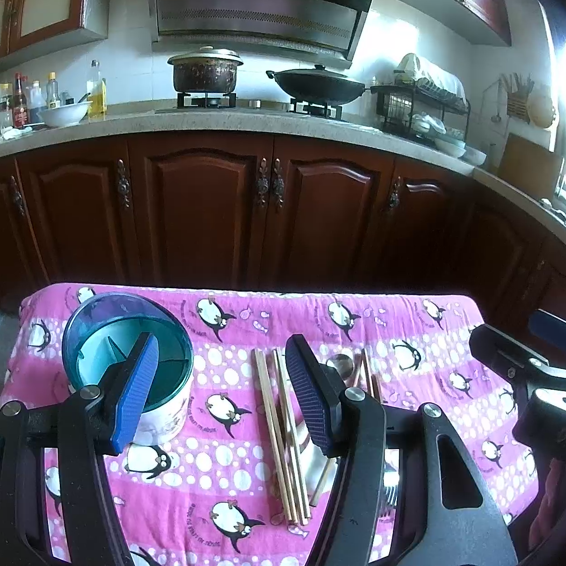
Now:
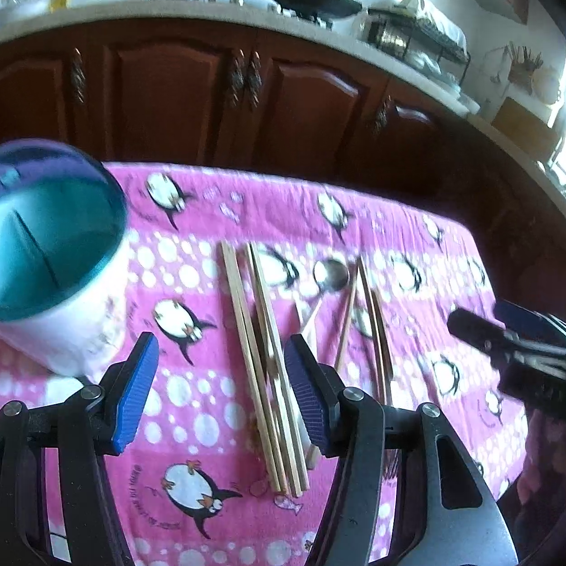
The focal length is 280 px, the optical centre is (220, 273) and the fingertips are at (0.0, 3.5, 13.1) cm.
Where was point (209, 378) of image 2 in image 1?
[245, 446]
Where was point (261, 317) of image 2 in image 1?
[282, 404]
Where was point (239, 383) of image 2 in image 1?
[266, 450]
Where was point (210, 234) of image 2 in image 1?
[246, 344]
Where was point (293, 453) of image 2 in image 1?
[301, 494]
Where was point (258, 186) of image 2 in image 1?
[281, 304]
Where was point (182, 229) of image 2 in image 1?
[225, 341]
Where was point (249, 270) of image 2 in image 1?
[274, 369]
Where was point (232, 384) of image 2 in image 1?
[261, 451]
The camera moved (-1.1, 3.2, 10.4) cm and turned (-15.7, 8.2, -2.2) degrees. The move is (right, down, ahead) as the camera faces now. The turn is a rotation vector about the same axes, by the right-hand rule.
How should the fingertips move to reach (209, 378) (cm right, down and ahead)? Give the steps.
In image 1: (245, 446)
Lens distortion: too large to triangulate
Estimated depth: about 20.6 cm
Right of the camera: about -0.8 cm
Down from the camera: about 8.1 cm
Offset = (right, down, depth) - fingertips = (-0.8, 8.1, 20.6) - (0.0, 3.5, 13.1) = (-0.8, 4.6, 7.5) cm
Would closing now pinch that exact spot? no
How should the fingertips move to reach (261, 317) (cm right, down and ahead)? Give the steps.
In image 1: (282, 404)
Lens distortion: too large to triangulate
Estimated depth: about 23.7 cm
Right of the camera = (x - centre x) * depth / focal length = (261 - 220) * 23.7 / 280 = 3.5 cm
Down from the camera = (y - centre y) * depth / focal length = (317 - 273) * 23.7 / 280 = 3.7 cm
Offset = (right, down, depth) - fingertips = (3.5, 3.7, 23.7) - (0.0, 3.5, 13.1) = (3.5, 0.2, 10.6) cm
Would closing now pinch that exact spot? no
